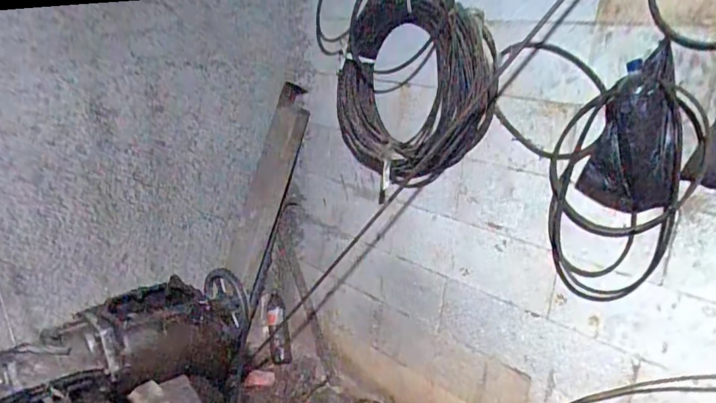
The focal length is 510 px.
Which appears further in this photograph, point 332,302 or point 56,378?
point 332,302

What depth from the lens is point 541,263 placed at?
1409mm

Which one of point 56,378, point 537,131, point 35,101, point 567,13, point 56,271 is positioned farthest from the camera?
point 56,271

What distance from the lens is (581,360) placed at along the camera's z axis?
138.7cm

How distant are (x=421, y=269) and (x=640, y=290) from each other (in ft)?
2.23

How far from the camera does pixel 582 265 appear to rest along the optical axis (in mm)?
1320

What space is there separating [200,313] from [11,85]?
1.01 m

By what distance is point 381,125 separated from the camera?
1.85 meters

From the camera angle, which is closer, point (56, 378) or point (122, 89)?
point (56, 378)

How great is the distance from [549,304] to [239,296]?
84.3cm

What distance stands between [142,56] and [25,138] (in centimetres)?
52.5

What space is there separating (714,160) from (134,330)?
1.26m

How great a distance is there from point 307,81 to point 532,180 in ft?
3.07

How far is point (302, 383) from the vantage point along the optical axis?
2153mm

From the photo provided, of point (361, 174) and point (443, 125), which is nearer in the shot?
point (443, 125)

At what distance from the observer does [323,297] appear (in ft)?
6.89

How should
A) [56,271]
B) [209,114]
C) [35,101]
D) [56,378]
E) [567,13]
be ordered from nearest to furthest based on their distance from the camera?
[56,378] → [567,13] → [35,101] → [56,271] → [209,114]

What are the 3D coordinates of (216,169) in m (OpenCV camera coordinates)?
(-0.576, -0.130, 2.086)

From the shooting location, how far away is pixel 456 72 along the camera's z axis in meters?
1.30

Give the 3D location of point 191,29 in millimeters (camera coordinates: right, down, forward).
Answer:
(-627, -645, 1925)

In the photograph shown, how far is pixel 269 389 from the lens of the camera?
7.131 ft

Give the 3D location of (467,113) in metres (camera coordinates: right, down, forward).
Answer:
(0.296, -0.238, 1.385)

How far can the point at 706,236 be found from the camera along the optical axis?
44.30 inches
